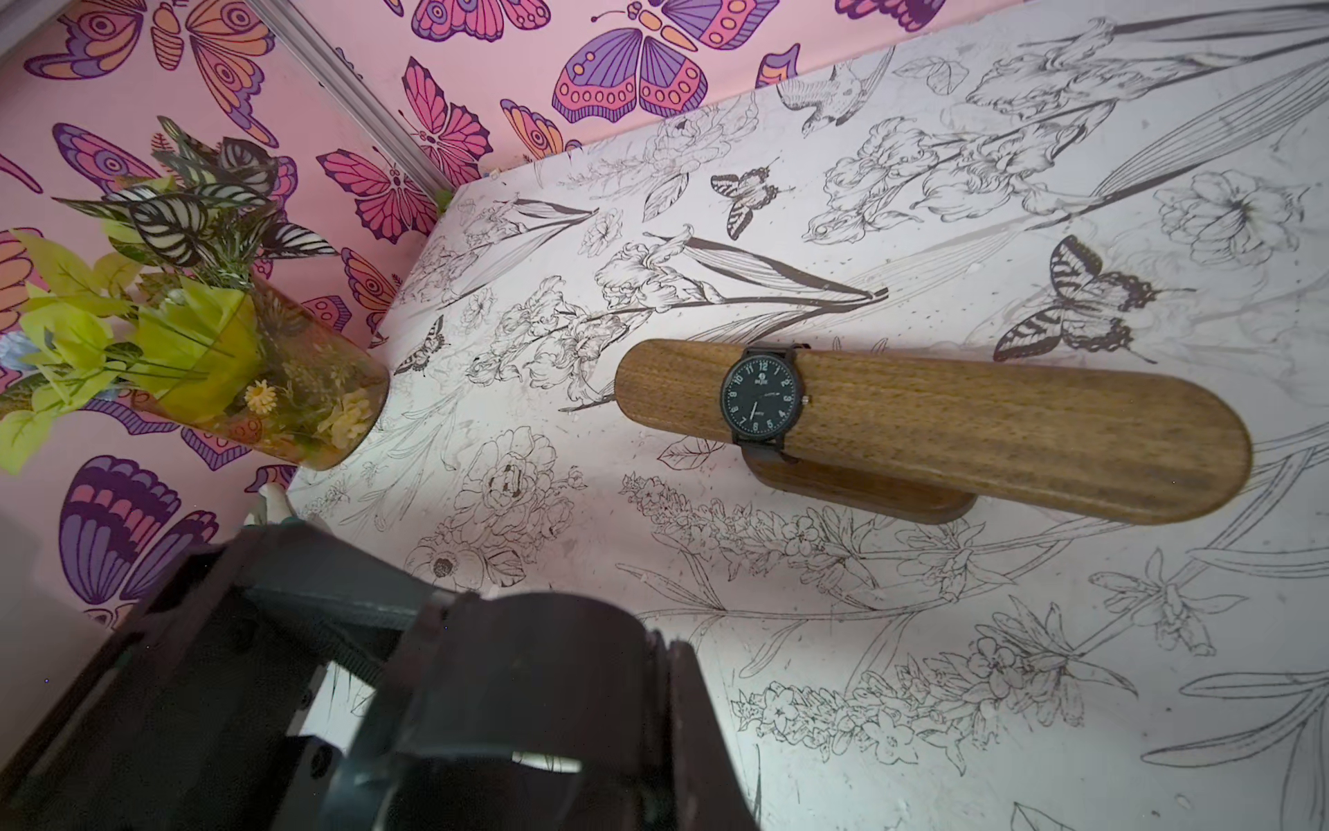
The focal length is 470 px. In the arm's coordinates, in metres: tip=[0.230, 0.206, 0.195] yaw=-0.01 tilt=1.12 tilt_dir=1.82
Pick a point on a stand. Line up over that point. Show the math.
Stand: at (1007, 433)
Going straight down, the gripper lands at: (655, 674)
Error right in the image ≈ 0.097 m
Error up in the image ≈ 0.082 m
Image right, in the arm's axes = (cos(yaw), sin(yaw)) = (cos(-0.01), sin(-0.01)) = (1.000, -0.010)
Image up, in the arm's axes = (-sin(yaw), cos(yaw)) = (0.010, 1.000)
Move = error right × image right + error up × image up = 0.097 × (1.000, -0.010) + 0.082 × (0.010, 1.000) = (0.098, 0.081) m
Goal = tip + move = (0.230, 0.206) + (0.098, 0.081) = (0.328, 0.287) m
Distance to move = √(0.098² + 0.081²) = 0.127 m
Lined up before moving (within 0.02 m)? 0.127 ≥ 0.02, so no
